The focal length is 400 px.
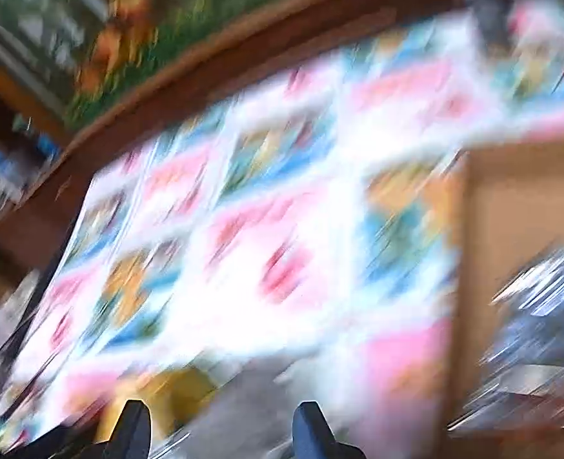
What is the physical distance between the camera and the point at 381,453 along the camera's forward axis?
0.163 m

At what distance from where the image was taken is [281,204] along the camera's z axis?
0.337 m

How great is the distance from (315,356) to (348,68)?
1.182ft

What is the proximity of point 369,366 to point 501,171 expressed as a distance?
145 millimetres

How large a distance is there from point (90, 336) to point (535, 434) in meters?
0.383

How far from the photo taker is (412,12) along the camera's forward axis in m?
1.026

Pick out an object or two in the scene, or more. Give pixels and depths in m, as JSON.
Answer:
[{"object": "box", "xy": [548, 224], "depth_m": 0.197}]

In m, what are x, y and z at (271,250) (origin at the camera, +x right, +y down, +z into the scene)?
(-0.008, 0.016, 0.303)

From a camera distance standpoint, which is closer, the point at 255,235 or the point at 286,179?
the point at 255,235

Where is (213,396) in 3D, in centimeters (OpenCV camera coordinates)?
(-3.7, 9.2, 20.3)

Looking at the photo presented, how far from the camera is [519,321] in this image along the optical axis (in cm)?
14.9

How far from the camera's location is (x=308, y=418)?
98 mm

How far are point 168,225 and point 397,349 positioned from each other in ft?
0.964

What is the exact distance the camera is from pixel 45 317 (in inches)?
17.39

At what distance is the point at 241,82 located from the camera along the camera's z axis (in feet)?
3.944

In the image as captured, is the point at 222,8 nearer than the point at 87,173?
Yes

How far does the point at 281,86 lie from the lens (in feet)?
1.635

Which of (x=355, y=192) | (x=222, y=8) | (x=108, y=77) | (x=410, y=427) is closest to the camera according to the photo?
(x=410, y=427)
